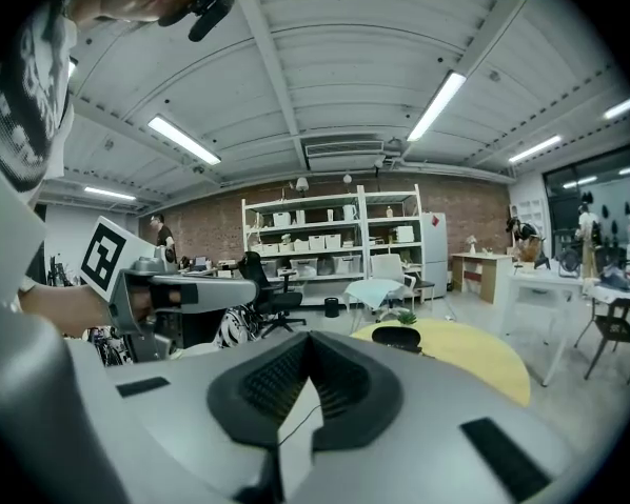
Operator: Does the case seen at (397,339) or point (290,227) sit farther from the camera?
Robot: I'd go with point (290,227).
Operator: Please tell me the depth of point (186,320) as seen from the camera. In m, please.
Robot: Estimated at 0.133 m.
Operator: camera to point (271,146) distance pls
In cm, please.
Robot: Roughly 237.2 cm from the viewpoint.
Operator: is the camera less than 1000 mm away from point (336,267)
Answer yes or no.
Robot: No
